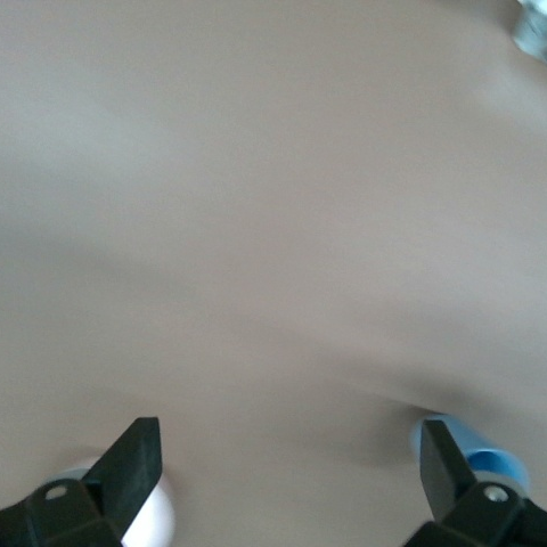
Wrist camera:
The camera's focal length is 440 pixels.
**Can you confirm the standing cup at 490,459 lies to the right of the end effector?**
Yes.

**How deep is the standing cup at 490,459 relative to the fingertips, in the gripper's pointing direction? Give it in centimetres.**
23 centimetres.

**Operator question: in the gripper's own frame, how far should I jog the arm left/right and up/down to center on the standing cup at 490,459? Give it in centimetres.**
17 centimetres to the right, 12 centimetres down.

